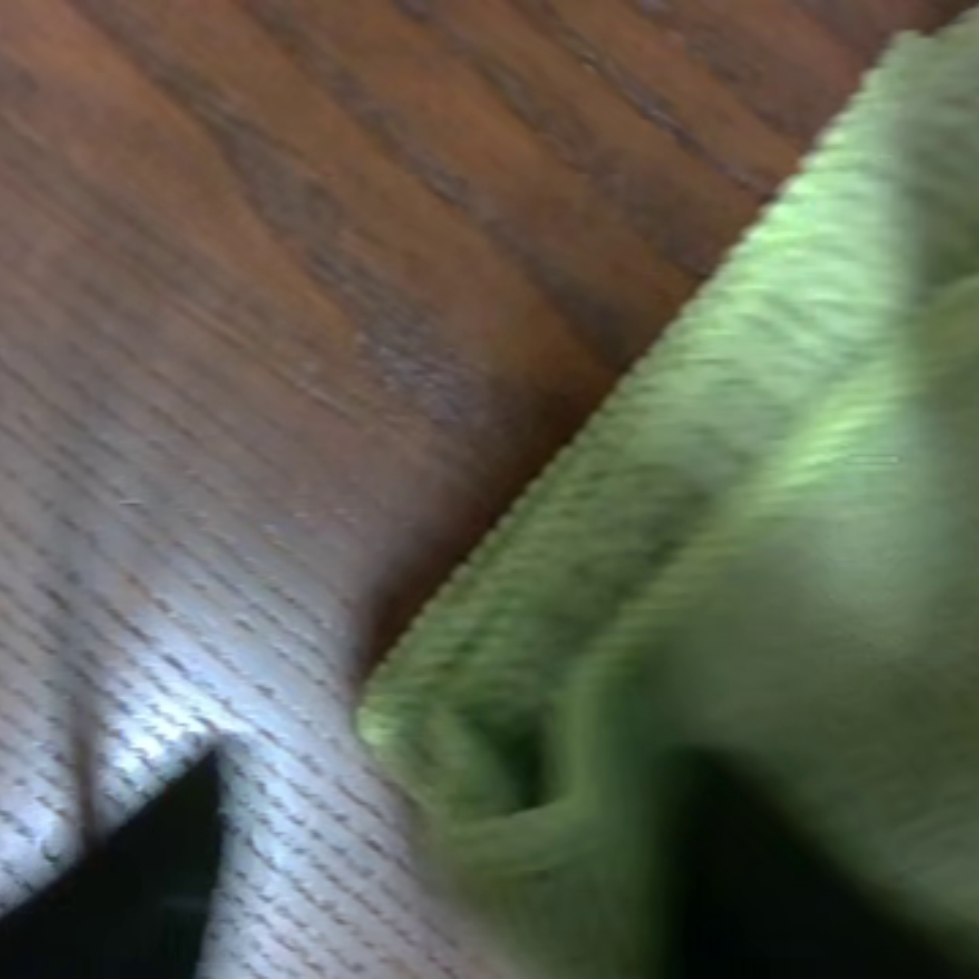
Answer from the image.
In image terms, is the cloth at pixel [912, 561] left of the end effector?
nope

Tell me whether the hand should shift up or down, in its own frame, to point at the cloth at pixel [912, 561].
You'd move up.

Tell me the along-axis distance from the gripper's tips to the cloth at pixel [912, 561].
The cloth at pixel [912, 561] is 0.7 inches ahead.

